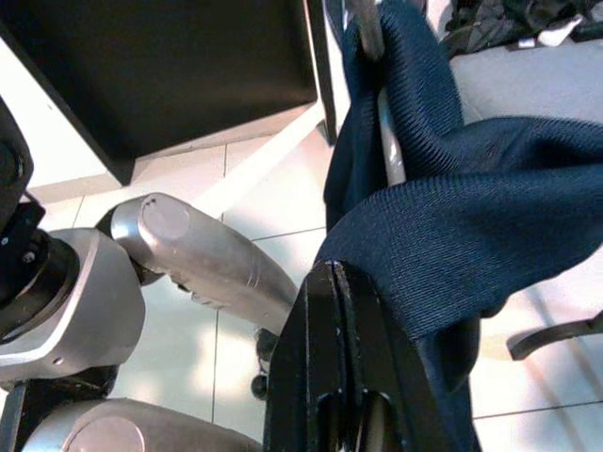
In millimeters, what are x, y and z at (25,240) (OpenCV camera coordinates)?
(-184, 14, 251)

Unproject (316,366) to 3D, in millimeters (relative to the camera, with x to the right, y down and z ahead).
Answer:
(3, 27, 68)

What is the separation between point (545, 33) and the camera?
0.878 m

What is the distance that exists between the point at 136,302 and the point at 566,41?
105.0 centimetres

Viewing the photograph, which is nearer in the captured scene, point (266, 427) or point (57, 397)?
point (266, 427)

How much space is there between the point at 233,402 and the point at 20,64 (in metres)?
1.006

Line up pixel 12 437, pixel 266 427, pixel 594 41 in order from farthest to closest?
pixel 594 41, pixel 12 437, pixel 266 427

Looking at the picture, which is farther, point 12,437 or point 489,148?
point 12,437

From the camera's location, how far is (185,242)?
0.392 m

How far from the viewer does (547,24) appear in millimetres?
874

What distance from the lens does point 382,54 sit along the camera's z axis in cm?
9.6

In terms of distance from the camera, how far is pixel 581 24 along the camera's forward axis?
87.3cm

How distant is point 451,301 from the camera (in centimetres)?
9.4

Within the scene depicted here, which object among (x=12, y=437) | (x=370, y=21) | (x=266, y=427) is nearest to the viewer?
(x=266, y=427)

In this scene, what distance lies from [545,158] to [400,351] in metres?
0.070

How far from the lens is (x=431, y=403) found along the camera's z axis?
6.4 centimetres

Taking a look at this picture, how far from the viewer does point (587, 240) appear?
9.9cm

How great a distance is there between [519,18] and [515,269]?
1.014m

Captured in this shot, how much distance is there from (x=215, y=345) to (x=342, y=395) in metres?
0.894

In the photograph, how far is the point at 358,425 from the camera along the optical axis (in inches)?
2.54

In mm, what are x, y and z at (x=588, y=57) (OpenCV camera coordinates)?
(634, -358, 835)

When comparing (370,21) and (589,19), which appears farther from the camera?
(589,19)
